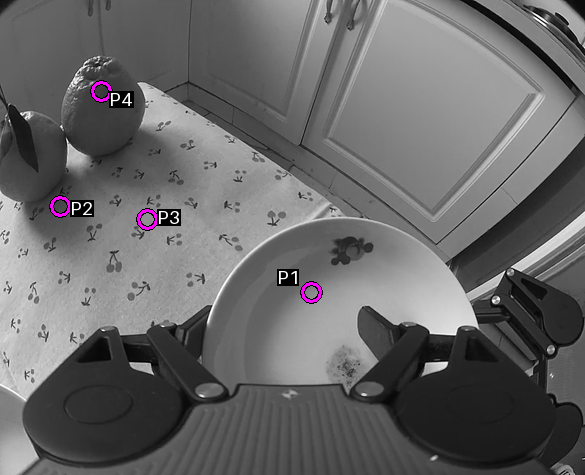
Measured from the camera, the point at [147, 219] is 7.2 inches away.
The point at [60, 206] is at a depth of 6.6 inches.
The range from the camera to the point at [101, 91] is 5.9 inches.
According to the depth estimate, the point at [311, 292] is 6.5 inches from the camera.
